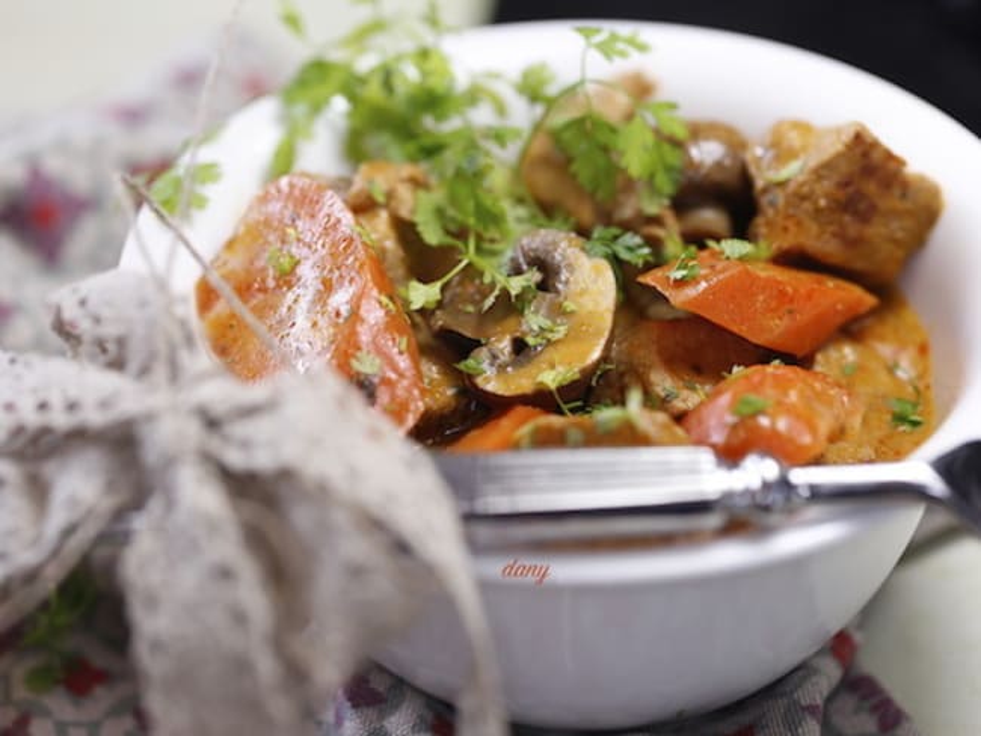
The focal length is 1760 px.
Would the browned meat piece seen at (839,201) be more than 20 in from the camera in this shot?
[a] Yes
[b] No
b
Would the sliced mushroom seen at (550,325) be more than 20 in from the camera in this shot?
[a] Yes
[b] No
b
Would the surface at (818,513) be more than 20 in from the camera in this shot?
[a] Yes
[b] No
b
Would the carrot slice seen at (314,297) be more than 7 in from the camera in this shot?
[a] Yes
[b] No
a
Would the surface at (52,383) be more than 30 in from the camera in this shot?
[a] Yes
[b] No
b
